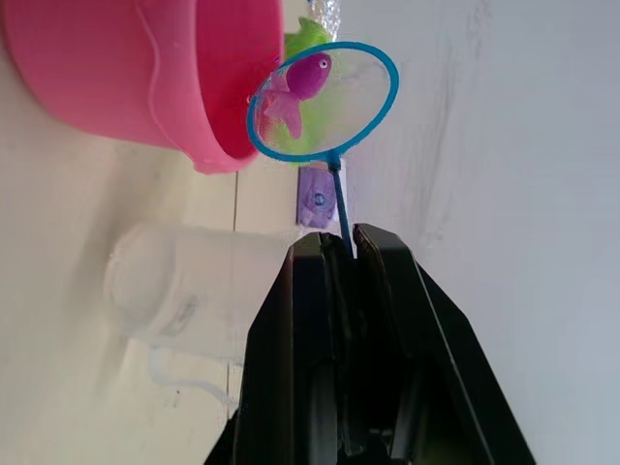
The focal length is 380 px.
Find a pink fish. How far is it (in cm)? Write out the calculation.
Pixel: (306, 82)
Edges: (270, 77), (313, 97)
Span in pixels = sqrt((313 - 270)**2 + (97 - 77)**2) = 47 px
Physical span ~ 2.2 cm
Depth = focal length * physical span / span in pixels = 380 * 2.2 / 47 = 17.8 cm
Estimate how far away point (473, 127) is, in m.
0.708
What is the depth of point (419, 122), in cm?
72.5
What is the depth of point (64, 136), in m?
0.184
